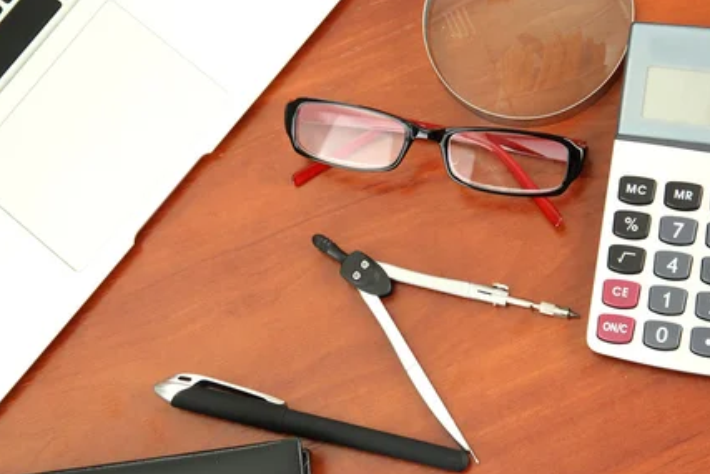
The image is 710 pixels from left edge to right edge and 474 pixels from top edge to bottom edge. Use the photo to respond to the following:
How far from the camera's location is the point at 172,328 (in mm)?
650

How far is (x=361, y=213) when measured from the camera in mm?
651

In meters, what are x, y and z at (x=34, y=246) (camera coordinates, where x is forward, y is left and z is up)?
(0.64, 0.19, -0.01)

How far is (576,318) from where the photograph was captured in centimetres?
63

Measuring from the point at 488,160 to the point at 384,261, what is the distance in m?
0.09

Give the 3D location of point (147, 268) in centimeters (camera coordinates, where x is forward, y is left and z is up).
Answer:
(66, 13, -2)

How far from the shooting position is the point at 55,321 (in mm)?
633

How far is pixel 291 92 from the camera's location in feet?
2.19

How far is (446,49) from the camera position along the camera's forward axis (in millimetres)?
655

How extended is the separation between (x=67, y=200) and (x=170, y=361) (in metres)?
0.12

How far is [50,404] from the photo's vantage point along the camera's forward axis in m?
0.64

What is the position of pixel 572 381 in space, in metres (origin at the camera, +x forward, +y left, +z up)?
(0.62, -0.13, -0.08)

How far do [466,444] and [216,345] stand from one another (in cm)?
16

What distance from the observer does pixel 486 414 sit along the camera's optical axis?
619mm

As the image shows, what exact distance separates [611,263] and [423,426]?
143mm

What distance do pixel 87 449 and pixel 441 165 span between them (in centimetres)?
28

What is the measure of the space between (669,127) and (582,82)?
60 millimetres

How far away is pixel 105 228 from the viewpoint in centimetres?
64
